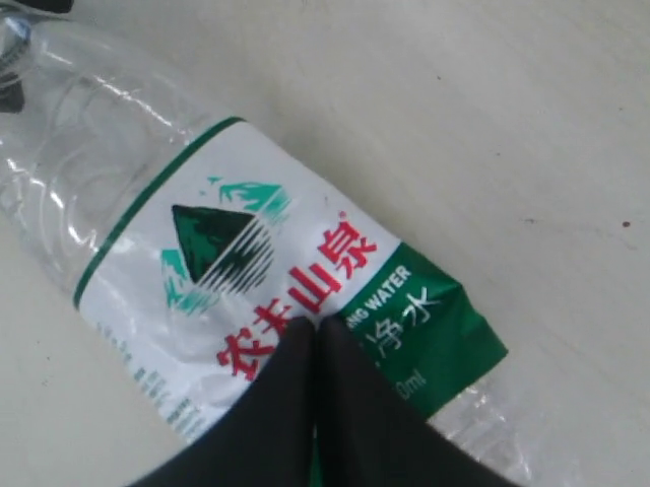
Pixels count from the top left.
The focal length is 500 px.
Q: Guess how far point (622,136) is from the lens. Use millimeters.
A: It's roughly 117 millimeters from the lens.
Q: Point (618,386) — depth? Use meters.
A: It's 0.121 meters away.
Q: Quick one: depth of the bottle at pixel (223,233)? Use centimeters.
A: Roughly 11.9 centimeters.
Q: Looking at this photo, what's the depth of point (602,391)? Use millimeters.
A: The camera is 123 millimeters from point (602,391).
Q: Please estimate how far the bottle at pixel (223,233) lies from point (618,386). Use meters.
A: Straight line: 0.101 meters.
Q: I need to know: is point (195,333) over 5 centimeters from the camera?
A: yes
